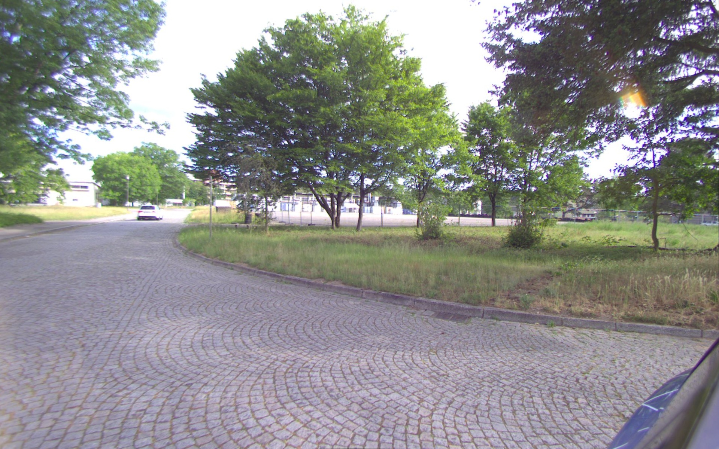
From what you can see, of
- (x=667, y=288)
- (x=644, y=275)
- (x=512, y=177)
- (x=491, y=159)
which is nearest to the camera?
(x=667, y=288)

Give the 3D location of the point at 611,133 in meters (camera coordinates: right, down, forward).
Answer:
(8.64, -2.83, 12.50)

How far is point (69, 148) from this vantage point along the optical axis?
79.8ft

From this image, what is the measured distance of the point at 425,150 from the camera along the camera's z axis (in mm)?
23149

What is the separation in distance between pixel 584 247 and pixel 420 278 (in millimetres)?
7076

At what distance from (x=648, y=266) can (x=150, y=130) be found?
83.9ft

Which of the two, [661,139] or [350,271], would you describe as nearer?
[350,271]

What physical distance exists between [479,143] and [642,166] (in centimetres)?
1682

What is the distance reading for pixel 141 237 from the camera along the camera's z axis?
1636cm

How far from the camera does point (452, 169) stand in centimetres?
2461

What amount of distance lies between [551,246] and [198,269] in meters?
11.7

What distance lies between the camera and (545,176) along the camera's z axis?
28989 mm

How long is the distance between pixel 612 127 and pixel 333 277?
10802 mm

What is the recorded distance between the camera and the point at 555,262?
9.46 metres

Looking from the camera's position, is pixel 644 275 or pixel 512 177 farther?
pixel 512 177

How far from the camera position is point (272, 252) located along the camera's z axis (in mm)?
9716

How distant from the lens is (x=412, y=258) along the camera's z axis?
8.82 meters

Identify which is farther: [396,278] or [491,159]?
[491,159]

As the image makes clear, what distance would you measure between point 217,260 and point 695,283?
10193 mm

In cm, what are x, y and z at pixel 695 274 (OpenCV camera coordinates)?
(665, 101, 726)

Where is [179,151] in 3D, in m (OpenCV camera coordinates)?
(-9.47, -3.59, 20.11)

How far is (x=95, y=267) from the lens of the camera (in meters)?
8.45

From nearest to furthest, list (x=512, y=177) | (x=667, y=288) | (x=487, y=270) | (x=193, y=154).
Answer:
(x=667, y=288) → (x=487, y=270) → (x=193, y=154) → (x=512, y=177)
